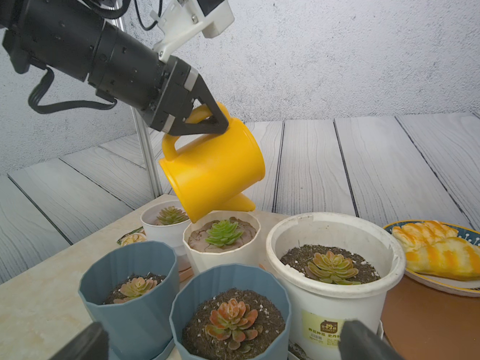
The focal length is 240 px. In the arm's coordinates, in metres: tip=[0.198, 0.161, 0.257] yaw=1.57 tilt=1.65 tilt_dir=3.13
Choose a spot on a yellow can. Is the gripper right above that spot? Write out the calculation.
Yellow can: at (214, 170)
Going straight down, the gripper lands: below the picture
Error right in the picture ≈ -0.020 m
Error up in the picture ≈ 0.219 m
Picture right, in the arm's axes = (cos(yaw), sin(yaw)) = (cos(1.57), sin(1.57)) = (0.001, 1.000)
Picture up, in the arm's axes = (-sin(yaw), cos(yaw)) = (-1.000, 0.001)
Move = error right · picture right + error up · picture up = -0.020 · (0.001, 1.000) + 0.219 · (-1.000, 0.001) = (-0.219, -0.020) m
New position = tip + move = (0.198, 0.161) + (-0.219, -0.020) = (-0.021, 0.141) m
Length of the move = √((-0.219)² + (-0.020)²) = 0.220 m
Lined up (within 0.02 m)? 0.220 ≥ 0.02, so no
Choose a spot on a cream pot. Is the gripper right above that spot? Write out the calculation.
Cream pot: at (223, 256)
Going straight down, the gripper lands: below the picture
Error right in the picture ≈ -0.026 m
Error up in the picture ≈ 0.227 m
Picture right, in the arm's axes = (cos(yaw), sin(yaw)) = (cos(1.57), sin(1.57)) = (0.001, 1.000)
Picture up, in the arm's axes = (-sin(yaw), cos(yaw)) = (-1.000, 0.001)
Move = error right · picture right + error up · picture up = -0.026 · (0.001, 1.000) + 0.227 · (-1.000, 0.001) = (-0.227, -0.026) m
New position = tip + move = (0.198, 0.161) + (-0.227, -0.026) = (-0.029, 0.135) m
Length of the move = √((-0.227)² + (-0.026)²) = 0.228 m
Lined up (within 0.02 m)? 0.228 ≥ 0.02, so no
